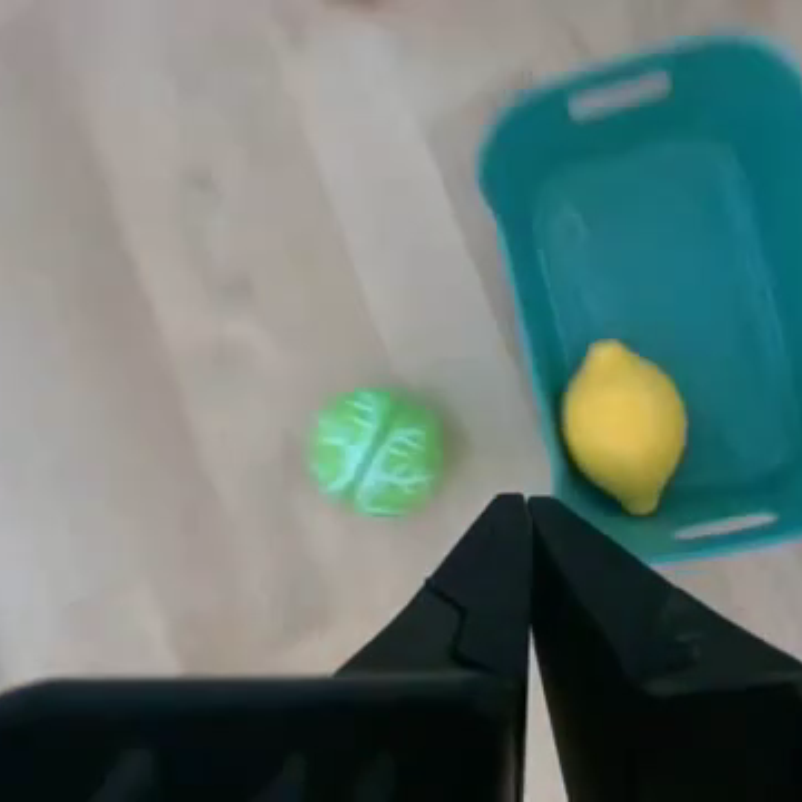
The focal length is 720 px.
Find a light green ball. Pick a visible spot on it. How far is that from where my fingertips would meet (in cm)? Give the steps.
Where the fingertips would meet: at (533, 533), depth ≈ 11.0 cm
Light green ball: at (377, 453), depth ≈ 26.0 cm
Forward = object depth − fingertip depth = 26.0 − 11.0 = 15.0 cm
Right of the fingertips ≈ -4.2 cm
Down from the fingertips ≈ -0.3 cm
Distance = √(forward² + right² + down²) = √(15.0² + (-4.2)² + (-0.3)²) = 15.6 cm
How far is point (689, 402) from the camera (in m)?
0.277
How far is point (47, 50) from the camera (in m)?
0.335
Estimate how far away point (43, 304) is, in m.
0.336
